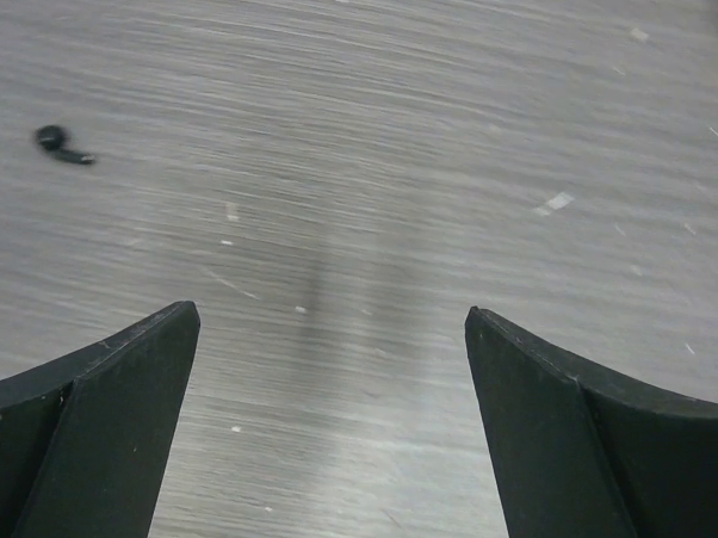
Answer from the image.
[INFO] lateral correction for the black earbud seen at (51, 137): left
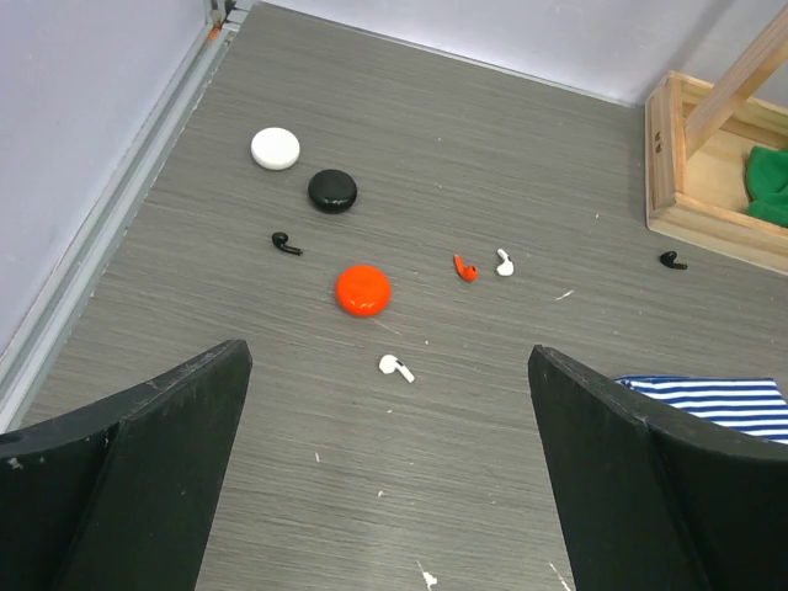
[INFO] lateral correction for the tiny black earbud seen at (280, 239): left
